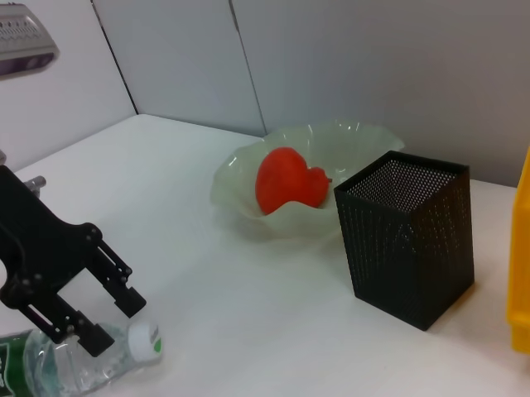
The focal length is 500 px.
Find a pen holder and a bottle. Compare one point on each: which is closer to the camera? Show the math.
Pen holder: at (396, 196), depth ~ 43.4 cm
Bottle: at (37, 367), depth ~ 38.4 cm
Depths: 38.4 < 43.4
Closer: bottle
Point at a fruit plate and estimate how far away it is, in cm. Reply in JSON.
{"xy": [339, 146], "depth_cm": 62.6}
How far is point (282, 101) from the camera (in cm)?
73.6
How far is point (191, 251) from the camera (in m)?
0.56
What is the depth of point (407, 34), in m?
0.55
